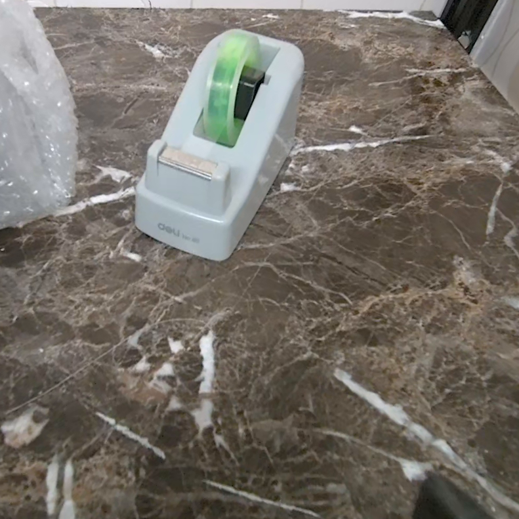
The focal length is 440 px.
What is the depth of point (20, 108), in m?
0.168
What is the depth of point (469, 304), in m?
0.207
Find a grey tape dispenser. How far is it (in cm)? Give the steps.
Position in the image: (220, 147)
Edge pixels: (168, 245), (279, 40)
Span in the image = √((279 − 168)² + (245 − 40)²) = 233 px
Real span ≈ 11.9 cm
Depth = focal length × real span ÷ span in the image = 440 × 11.9 ÷ 233 = 22.5 cm
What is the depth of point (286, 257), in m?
0.217
